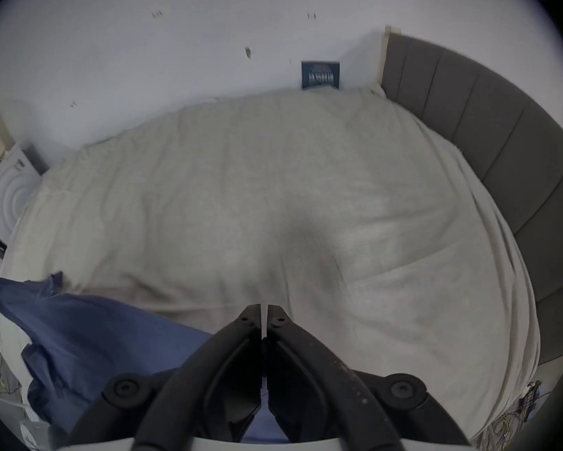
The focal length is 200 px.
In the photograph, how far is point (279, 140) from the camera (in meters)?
0.443

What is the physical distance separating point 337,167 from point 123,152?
691 mm

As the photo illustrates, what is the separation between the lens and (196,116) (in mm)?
584

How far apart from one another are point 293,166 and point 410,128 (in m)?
0.402

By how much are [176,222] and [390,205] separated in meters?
0.382

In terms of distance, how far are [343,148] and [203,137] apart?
37.1 centimetres

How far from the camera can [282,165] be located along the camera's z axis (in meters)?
0.386

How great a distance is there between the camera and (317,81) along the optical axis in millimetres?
727

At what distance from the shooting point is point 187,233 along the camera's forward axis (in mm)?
303

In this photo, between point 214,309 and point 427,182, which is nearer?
point 214,309

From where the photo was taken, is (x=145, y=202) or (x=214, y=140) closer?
(x=145, y=202)

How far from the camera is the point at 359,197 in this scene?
329 millimetres

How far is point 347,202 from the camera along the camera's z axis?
0.325 m

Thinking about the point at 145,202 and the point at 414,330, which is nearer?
the point at 414,330

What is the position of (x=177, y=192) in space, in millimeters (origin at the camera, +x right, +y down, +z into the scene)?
(-211, -67, 359)

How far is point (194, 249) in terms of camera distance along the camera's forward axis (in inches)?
11.32

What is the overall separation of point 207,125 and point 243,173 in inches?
11.37

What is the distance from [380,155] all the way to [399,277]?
0.918 feet

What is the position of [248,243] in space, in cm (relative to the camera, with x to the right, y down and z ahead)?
(-4.9, 2.7, 29.1)

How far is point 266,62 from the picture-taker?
2.093 feet

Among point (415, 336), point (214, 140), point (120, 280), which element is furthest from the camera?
point (214, 140)

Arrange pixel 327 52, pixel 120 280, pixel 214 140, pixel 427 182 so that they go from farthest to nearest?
pixel 327 52
pixel 214 140
pixel 427 182
pixel 120 280

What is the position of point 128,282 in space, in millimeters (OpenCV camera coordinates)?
(-255, 98, 253)
